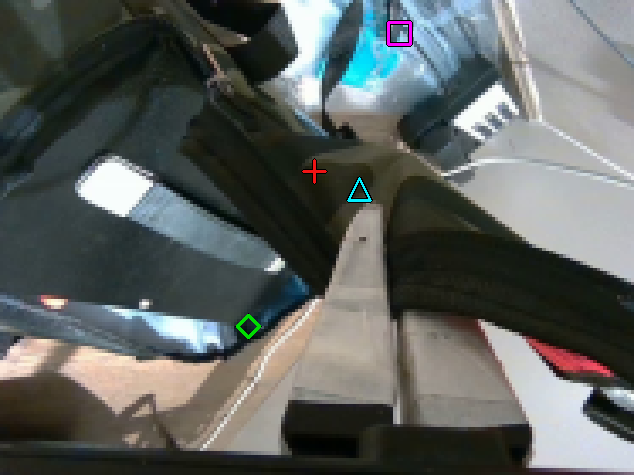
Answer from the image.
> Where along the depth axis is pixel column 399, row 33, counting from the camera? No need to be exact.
I'd estimate 459mm.
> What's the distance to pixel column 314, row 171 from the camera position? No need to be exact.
162mm from the camera.
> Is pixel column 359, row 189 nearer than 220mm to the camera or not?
yes
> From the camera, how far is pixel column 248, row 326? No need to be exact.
Looks like 386mm.
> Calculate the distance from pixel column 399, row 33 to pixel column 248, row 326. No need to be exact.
Best guess: 342mm.
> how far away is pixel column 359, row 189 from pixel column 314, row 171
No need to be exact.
Estimated: 21mm.
